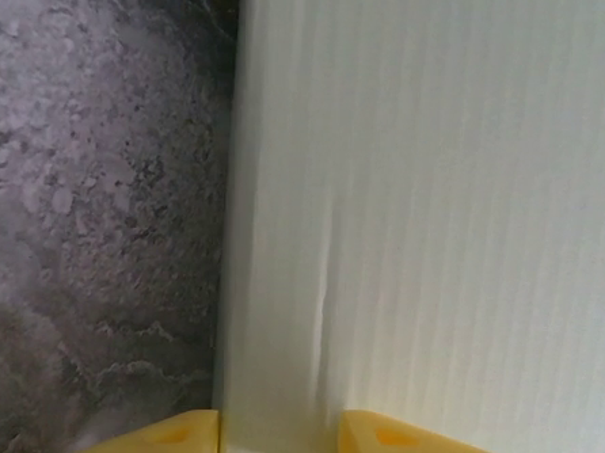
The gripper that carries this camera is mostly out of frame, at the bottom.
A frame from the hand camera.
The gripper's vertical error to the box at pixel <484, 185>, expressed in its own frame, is 1.6 inches up.
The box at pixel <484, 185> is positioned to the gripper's right.
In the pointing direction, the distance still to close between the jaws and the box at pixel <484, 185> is 0.7 inches.
